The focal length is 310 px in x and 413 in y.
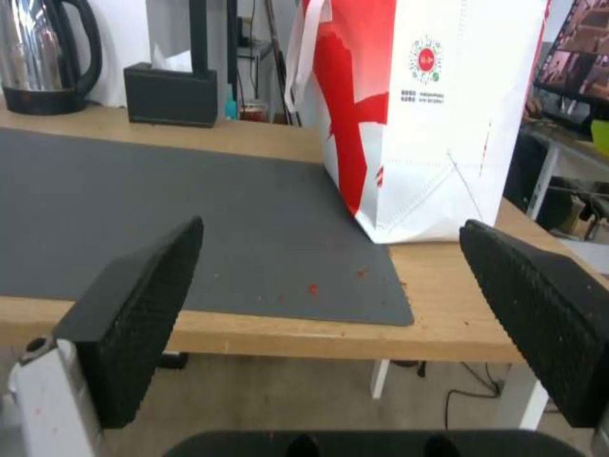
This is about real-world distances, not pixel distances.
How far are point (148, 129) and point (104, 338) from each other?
772mm

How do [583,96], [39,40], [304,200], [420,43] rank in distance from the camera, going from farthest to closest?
[583,96] → [39,40] → [304,200] → [420,43]

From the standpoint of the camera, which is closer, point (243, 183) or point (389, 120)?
point (389, 120)

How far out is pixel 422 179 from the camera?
1.372ft

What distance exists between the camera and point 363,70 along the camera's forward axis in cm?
39.6

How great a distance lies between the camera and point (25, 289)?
299mm

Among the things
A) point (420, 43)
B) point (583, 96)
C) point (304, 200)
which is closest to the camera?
point (420, 43)

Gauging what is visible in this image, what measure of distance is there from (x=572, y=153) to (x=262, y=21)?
7.155 feet

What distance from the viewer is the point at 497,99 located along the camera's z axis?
39.7 cm

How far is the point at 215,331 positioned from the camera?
29.0cm

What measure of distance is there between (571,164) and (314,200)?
160.6cm

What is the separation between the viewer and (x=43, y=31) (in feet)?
2.26

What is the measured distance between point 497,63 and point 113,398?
464 mm

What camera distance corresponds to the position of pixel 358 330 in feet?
1.01

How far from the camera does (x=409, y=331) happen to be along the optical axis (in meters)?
0.31

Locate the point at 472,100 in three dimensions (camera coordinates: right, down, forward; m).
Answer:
(0.216, -0.121, 0.395)

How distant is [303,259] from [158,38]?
2.415ft

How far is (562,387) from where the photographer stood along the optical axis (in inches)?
3.01

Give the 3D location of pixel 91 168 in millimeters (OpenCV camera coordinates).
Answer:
(-367, -74, 528)

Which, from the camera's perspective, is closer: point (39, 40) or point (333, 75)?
point (333, 75)

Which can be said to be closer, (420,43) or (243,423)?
(420,43)

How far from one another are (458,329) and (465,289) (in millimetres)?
71

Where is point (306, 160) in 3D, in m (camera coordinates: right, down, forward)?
(0.003, -0.111, 0.697)
